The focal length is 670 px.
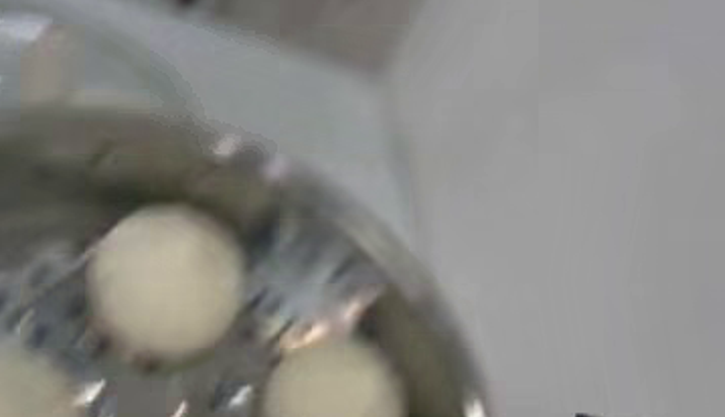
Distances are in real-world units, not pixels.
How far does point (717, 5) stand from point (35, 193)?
44.6 centimetres

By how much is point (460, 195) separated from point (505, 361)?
17.6 cm

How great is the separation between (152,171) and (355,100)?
0.474 meters

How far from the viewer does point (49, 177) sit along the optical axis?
328 millimetres

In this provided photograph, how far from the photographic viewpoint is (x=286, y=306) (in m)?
0.383

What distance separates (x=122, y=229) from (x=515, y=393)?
35.5 centimetres

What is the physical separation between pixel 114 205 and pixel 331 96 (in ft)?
1.479

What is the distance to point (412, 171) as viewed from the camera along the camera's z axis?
29.01 inches

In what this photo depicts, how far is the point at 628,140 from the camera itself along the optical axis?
1.652 ft

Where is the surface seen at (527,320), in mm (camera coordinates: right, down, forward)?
(139, 94, 549)

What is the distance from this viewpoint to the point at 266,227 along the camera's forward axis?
0.377m

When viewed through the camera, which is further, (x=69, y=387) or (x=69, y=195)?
(x=69, y=195)

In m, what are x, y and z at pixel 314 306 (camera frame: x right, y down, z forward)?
(-0.026, 0.056, 0.382)

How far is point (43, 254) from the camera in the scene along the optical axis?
0.336 metres

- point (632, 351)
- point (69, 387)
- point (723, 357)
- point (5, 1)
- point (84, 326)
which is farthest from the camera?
point (5, 1)

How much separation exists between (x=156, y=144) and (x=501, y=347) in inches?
13.93

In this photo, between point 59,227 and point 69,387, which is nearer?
point 69,387

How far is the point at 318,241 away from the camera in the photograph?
1.235ft

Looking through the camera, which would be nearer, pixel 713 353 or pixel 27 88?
pixel 713 353

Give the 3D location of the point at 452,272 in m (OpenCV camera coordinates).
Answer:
(0.088, 0.062, 0.643)

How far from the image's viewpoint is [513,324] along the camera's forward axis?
56.1 centimetres

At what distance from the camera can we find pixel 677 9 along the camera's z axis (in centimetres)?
49.3

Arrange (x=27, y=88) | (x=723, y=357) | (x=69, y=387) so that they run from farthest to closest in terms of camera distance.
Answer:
1. (x=27, y=88)
2. (x=723, y=357)
3. (x=69, y=387)
